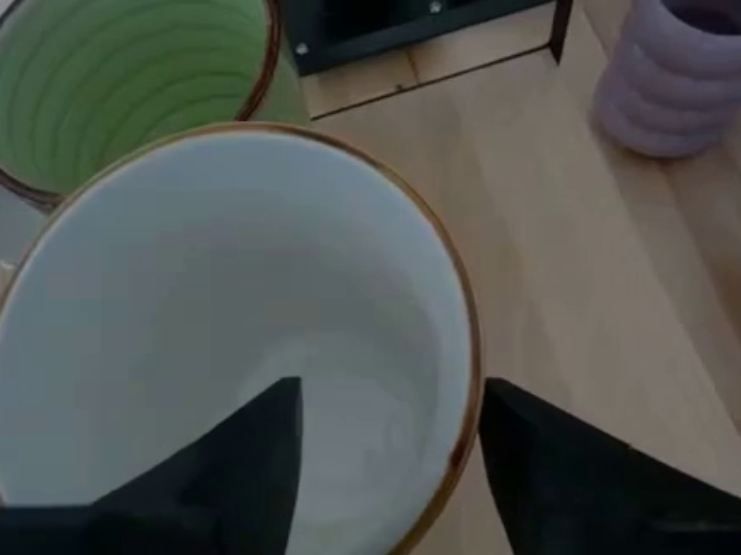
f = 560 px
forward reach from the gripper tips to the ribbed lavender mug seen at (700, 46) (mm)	221
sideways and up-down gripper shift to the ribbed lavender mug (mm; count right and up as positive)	(+173, +88)
